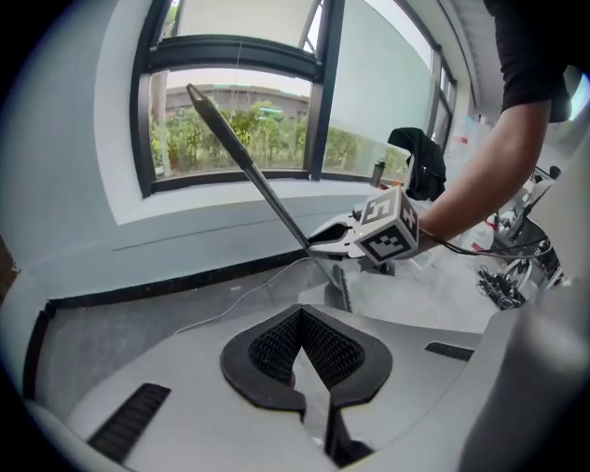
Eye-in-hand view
the surface at (368, 152) or the surface at (306, 326) nearer to camera
the surface at (306, 326)
the surface at (371, 256) or the surface at (302, 252) nearer to camera
the surface at (371, 256)
the surface at (333, 112) or the surface at (203, 141) nearer to camera
the surface at (203, 141)
How far apart, point to point, are the surface at (203, 141) and the surface at (302, 252)?
30.5 inches
dist the surface at (371, 256) to the surface at (306, 326)?
5.4 inches
I want to know how far the surface at (396, 141) is from the camera.
24.3 inches
